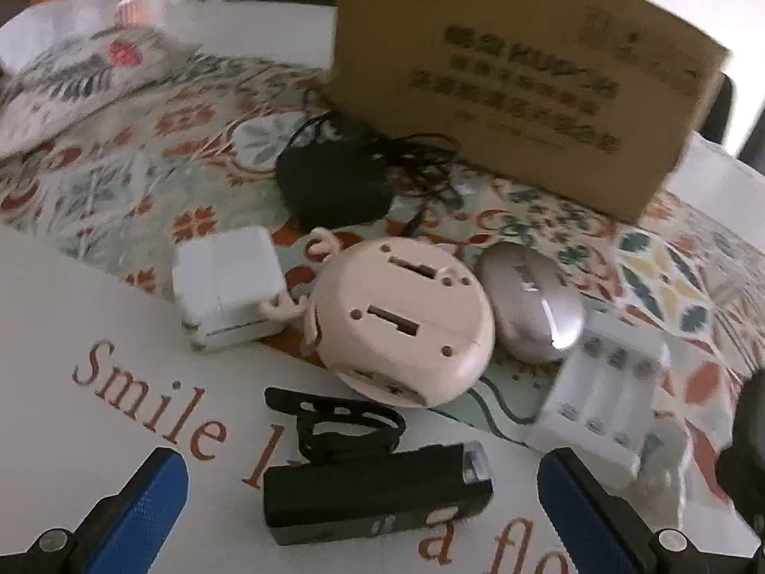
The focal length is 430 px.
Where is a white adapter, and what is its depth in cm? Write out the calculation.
Pixel: (226, 290)
Endpoints: (176, 305), (282, 271)
Span in the image = √((282 − 176)² + (305 − 271)²) = 111 px
Physical span ≈ 4.3 cm
Depth = focal length × physical span / span in the image = 430 × 4.3 / 111 = 16.7 cm
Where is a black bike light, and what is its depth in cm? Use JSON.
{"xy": [374, 501], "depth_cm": 11.9}
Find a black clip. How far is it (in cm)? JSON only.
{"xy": [333, 425], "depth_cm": 14.5}
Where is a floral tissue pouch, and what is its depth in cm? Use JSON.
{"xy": [70, 82], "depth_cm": 24.9}
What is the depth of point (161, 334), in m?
0.174
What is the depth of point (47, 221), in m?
0.211
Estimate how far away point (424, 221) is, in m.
0.230
